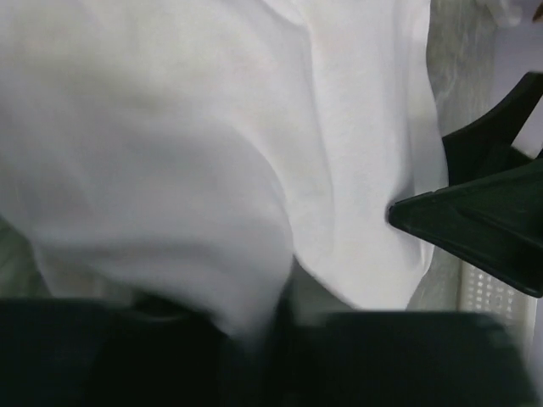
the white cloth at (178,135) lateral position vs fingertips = Left by 0.024m.
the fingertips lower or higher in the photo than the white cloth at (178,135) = Lower.
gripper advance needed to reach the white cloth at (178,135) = 0.005m.
